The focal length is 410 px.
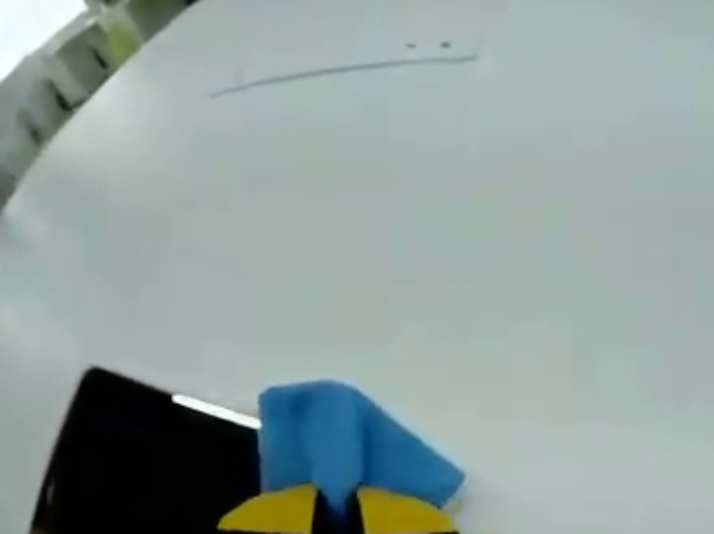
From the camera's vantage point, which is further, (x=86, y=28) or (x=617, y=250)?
(x=86, y=28)

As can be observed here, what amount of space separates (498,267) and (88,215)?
0.399m

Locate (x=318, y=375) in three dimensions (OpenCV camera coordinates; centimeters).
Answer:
(-1.8, 5.3, 19.7)

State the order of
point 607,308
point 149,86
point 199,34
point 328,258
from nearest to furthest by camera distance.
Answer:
point 607,308, point 328,258, point 149,86, point 199,34

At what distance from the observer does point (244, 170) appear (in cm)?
31.6

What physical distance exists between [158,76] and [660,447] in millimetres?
740

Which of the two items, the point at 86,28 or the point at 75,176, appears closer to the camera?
the point at 75,176

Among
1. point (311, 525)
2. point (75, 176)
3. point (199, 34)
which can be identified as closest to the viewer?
point (311, 525)

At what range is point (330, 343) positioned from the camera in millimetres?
205

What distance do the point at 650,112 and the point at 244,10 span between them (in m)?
0.693

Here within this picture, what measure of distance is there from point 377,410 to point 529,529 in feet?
0.283

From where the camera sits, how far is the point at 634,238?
19.0 centimetres

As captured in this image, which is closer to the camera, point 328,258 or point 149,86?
point 328,258

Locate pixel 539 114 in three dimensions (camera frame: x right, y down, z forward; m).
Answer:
(0.133, -0.112, 0.264)

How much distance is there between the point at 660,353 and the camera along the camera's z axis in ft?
0.501

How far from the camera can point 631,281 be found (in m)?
0.177

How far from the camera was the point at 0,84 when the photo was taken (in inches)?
112.07

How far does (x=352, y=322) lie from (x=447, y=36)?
32.1cm

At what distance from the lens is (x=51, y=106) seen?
347.2 cm

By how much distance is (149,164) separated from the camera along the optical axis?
1.256 feet

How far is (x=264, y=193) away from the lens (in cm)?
29.0

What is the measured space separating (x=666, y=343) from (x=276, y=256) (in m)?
0.224

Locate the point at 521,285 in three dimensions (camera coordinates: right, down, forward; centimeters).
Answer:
(8.2, 0.8, 19.4)
